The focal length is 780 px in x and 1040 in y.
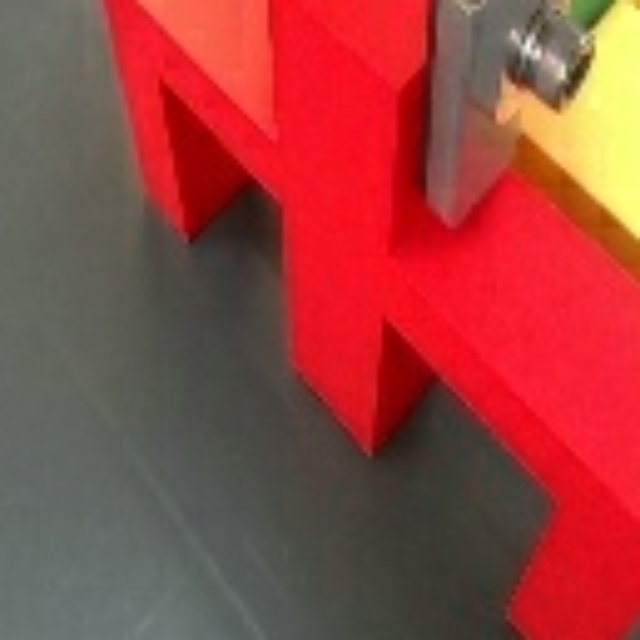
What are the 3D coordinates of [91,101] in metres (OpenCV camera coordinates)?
(-0.073, -0.053, 0.249)

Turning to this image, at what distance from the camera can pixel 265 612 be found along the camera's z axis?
18.8cm

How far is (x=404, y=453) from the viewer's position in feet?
0.670

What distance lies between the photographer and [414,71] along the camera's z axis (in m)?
0.125

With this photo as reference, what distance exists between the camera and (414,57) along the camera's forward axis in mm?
126

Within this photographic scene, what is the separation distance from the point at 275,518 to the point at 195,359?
0.133ft

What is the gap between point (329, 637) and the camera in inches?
7.34

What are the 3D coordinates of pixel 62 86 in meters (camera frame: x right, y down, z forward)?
(-0.083, -0.057, 0.251)

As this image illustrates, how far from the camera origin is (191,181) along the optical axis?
21.7 cm

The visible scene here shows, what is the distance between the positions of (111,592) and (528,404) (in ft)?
0.356

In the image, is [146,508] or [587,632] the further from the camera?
[146,508]

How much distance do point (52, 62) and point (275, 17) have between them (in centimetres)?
14.1

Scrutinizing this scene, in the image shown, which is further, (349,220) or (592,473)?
(349,220)

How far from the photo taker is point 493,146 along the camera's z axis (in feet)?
0.457

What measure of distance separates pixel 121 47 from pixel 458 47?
11.6 centimetres

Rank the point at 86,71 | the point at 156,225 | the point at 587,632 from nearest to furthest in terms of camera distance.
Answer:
the point at 587,632 < the point at 156,225 < the point at 86,71

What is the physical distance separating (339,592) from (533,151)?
0.092m

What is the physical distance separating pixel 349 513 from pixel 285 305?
4.9cm

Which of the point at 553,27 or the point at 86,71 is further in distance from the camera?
the point at 86,71

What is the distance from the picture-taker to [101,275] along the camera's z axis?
224mm

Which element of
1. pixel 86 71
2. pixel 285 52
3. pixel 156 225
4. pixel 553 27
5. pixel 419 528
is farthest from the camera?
pixel 86 71

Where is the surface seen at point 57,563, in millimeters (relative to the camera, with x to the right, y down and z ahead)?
(-64, 44, 193)

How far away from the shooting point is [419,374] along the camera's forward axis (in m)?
0.199
